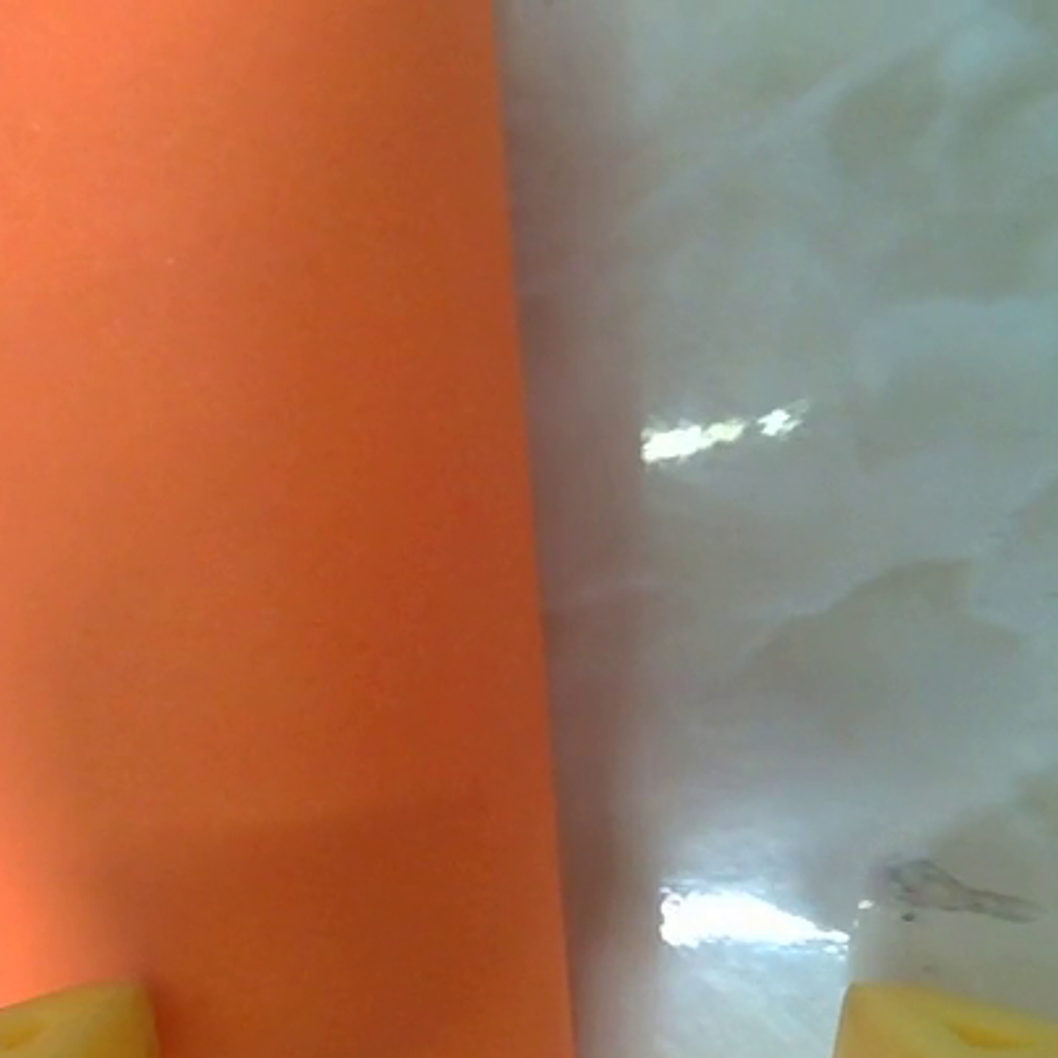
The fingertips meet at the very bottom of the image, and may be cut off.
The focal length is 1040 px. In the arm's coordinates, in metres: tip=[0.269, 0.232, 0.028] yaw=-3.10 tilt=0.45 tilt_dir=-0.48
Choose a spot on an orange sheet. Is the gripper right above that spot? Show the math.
Orange sheet: pixel (85, 326)
Going straight down, the gripper lands at: (532, 981)
Error right in the picture ~ -0.034 m
Error up in the picture ~ 0.061 m
Picture right, in the arm's axes = (cos(yaw), sin(yaw)) = (cos(-3.10), sin(-3.10)) = (-0.999, -0.042)
Picture up, in the arm's axes = (-sin(yaw), cos(yaw)) = (0.042, -0.999)
Move = error right * picture right + error up * picture up = -0.034 * (-0.999, -0.042) + 0.061 * (0.042, -0.999) = (0.037, -0.060) m
Goal = tip + move = (0.269, 0.232) + (0.037, -0.060) = (0.306, 0.172) m
Distance to move = sqrt(0.037**2 + (-0.060)**2) = 0.070 m
Lined up (within 0.02 m)? 0.070 >= 0.02, so no
